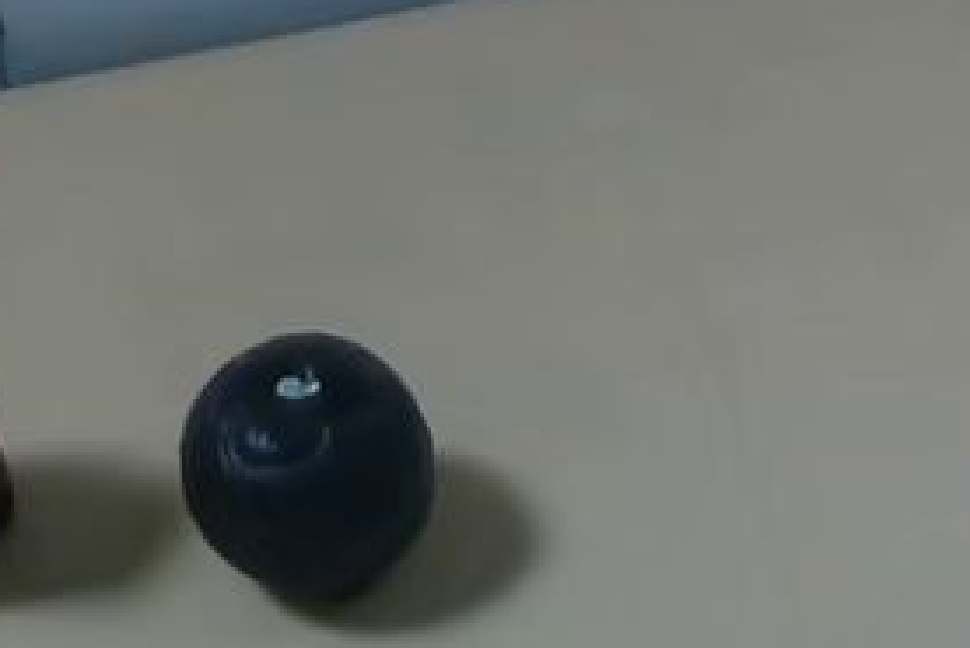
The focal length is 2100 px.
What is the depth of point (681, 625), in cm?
48.3
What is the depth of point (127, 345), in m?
0.57
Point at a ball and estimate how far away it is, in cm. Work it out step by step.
Pixel: (313, 467)
Edge pixels: (215, 373), (401, 558)
Apparent span = sqrt((401 - 215)**2 + (558 - 373)**2) = 262 px
Real span ~ 6.0 cm
Depth = focal length * real span / apparent span = 2100 * 6.0 / 262 = 48.1 cm
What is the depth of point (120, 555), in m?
0.52
